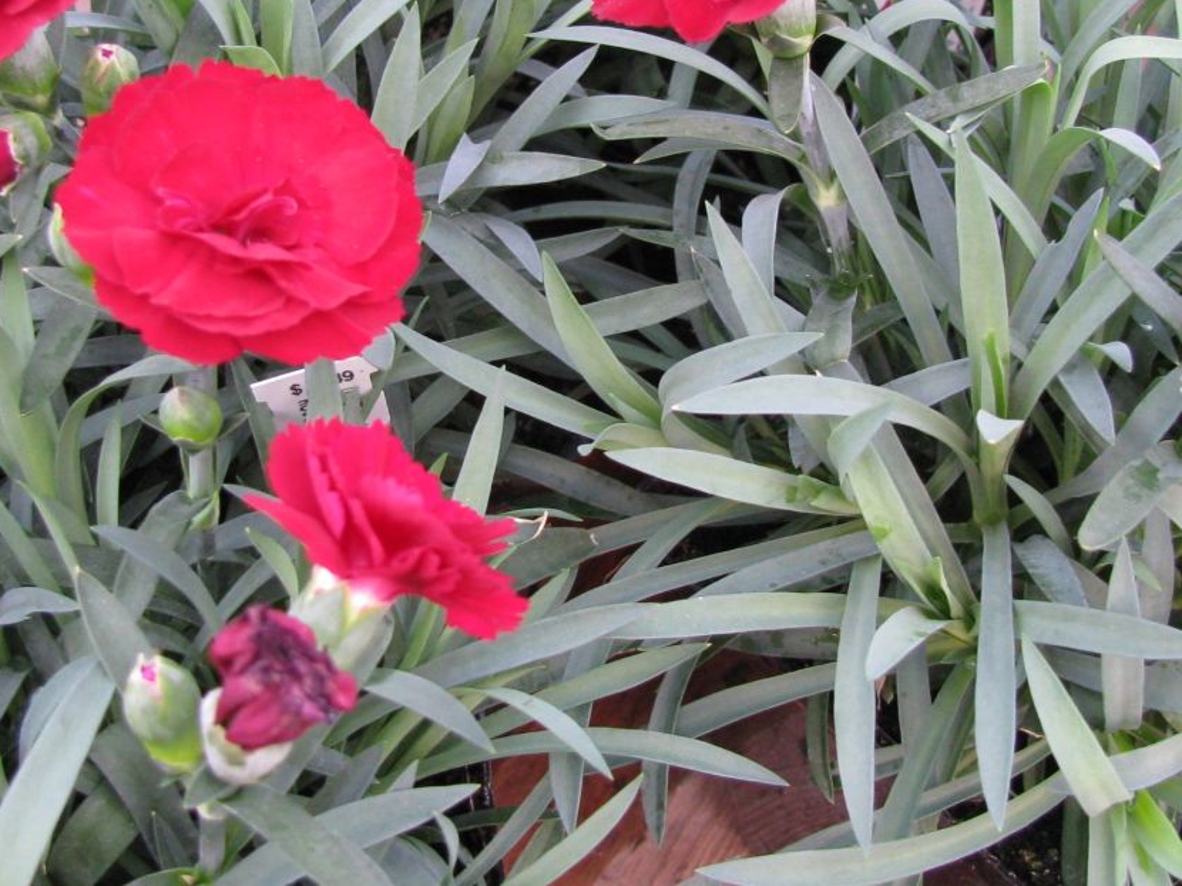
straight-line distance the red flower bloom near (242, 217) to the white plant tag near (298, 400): 3 inches
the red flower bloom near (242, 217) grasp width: 2 inches
